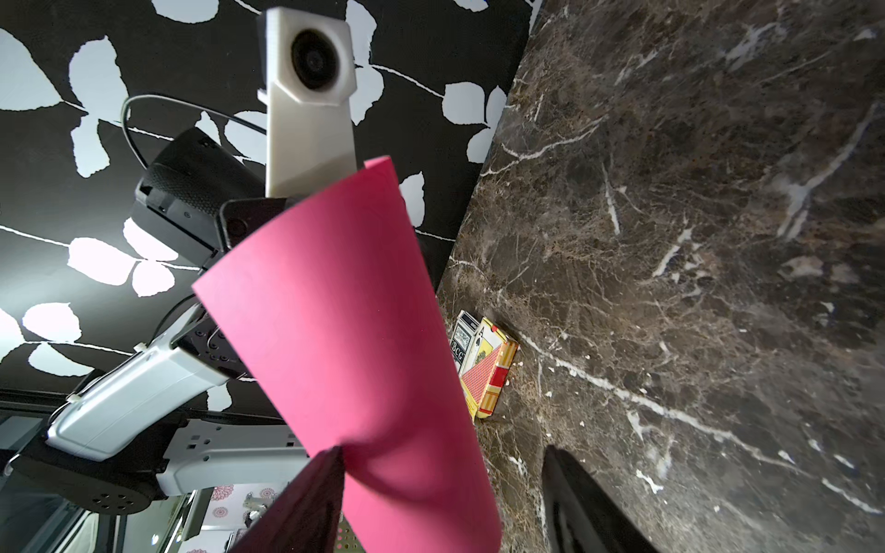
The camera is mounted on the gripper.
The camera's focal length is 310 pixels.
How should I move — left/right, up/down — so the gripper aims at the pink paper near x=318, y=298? 3.1 centimeters to the left / 5.0 centimeters up
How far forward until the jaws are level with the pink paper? about 0.6 centimeters
